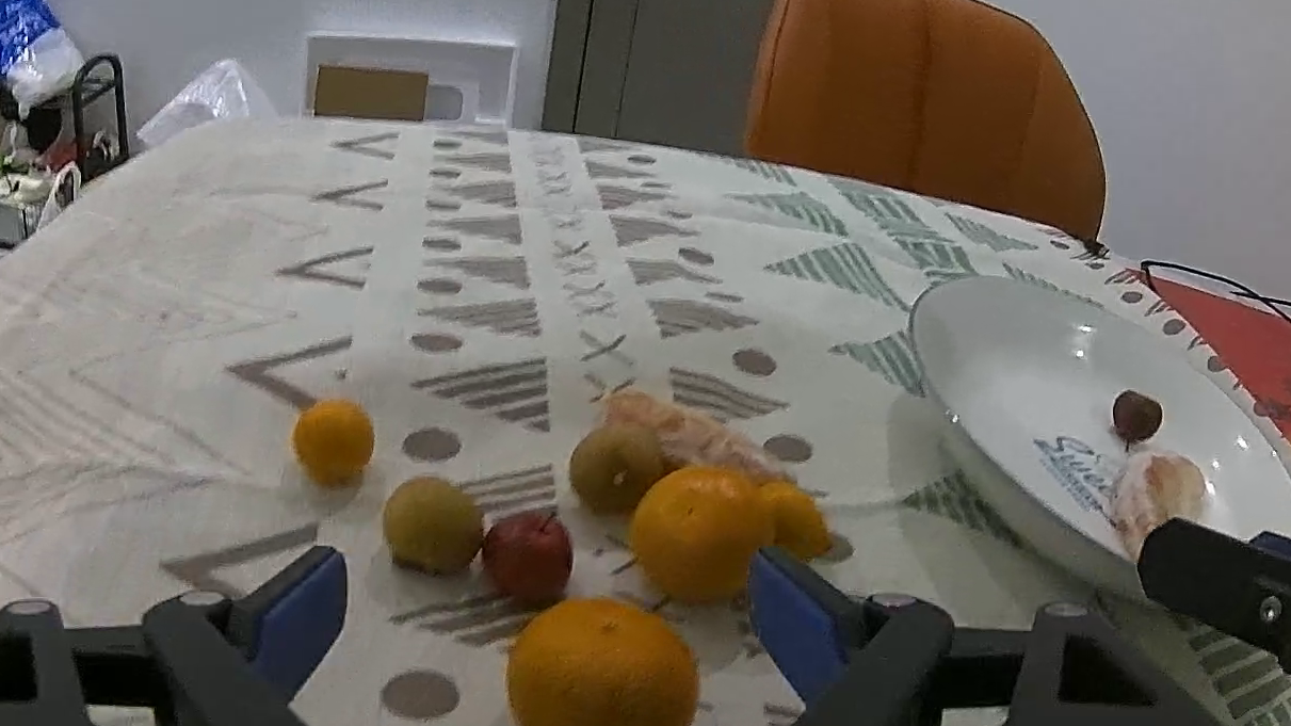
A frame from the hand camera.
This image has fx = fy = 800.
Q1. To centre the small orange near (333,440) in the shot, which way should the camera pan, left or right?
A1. left

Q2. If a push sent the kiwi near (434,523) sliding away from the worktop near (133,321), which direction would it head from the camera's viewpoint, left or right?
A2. right

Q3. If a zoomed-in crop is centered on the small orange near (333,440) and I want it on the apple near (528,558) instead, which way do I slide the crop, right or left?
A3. right

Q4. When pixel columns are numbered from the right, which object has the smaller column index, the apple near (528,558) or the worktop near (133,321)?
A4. the apple

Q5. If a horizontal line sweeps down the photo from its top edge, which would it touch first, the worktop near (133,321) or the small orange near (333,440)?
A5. the worktop

